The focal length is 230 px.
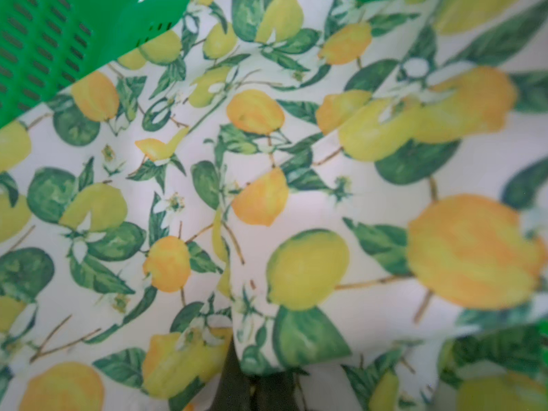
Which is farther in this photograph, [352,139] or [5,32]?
[5,32]

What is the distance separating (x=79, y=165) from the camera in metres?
0.102

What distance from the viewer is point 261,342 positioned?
68 mm

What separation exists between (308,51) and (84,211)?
12.6 cm

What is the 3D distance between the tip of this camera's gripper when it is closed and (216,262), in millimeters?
32

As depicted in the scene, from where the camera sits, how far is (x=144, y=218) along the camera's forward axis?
0.345ft

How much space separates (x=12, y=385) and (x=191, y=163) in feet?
0.341

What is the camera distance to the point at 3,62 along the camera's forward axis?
0.097m

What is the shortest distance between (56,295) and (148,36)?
0.478 feet

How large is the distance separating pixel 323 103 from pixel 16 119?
136mm

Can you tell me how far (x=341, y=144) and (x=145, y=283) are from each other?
0.097 m

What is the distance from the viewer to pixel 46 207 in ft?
0.305

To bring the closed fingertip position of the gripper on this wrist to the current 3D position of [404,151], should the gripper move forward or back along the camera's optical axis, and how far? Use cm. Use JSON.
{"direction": "back", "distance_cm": 2.5}

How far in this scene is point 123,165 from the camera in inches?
4.28

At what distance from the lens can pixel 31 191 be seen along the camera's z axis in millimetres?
91

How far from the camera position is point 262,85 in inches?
4.09

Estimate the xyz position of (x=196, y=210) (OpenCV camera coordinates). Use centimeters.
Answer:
(-3.6, 0.2, 10.4)

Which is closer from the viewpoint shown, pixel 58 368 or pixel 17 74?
pixel 58 368

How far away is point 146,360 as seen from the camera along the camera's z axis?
87 millimetres

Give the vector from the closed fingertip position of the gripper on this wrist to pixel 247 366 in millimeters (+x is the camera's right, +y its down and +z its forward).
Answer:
(2, -5, -23)

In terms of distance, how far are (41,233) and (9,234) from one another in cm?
1.1

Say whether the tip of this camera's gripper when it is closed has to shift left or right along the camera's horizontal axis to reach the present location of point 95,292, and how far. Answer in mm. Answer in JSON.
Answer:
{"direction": "left", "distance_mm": 68}

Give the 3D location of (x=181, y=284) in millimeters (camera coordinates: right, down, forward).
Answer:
(-42, 33, 99)

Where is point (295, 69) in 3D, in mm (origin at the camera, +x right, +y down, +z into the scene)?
(9, -58, 107)
